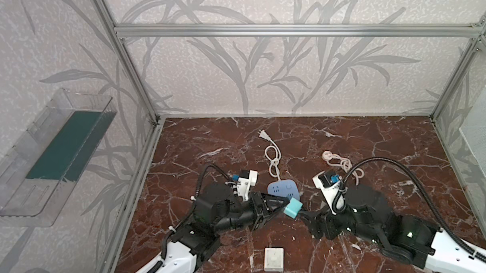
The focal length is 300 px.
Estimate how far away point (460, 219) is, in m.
0.948
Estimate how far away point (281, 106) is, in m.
1.252
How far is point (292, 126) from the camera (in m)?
1.213
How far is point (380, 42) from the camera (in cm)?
103.6
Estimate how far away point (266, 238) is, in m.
0.911
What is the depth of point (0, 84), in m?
0.600
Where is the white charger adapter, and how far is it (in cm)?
(274, 261), 83.5 cm
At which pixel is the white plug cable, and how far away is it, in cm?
(272, 153), 111.5 cm
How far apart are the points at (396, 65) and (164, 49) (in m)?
0.843
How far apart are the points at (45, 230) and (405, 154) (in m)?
1.132
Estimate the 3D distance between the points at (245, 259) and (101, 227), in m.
0.474
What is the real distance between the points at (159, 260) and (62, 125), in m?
0.497
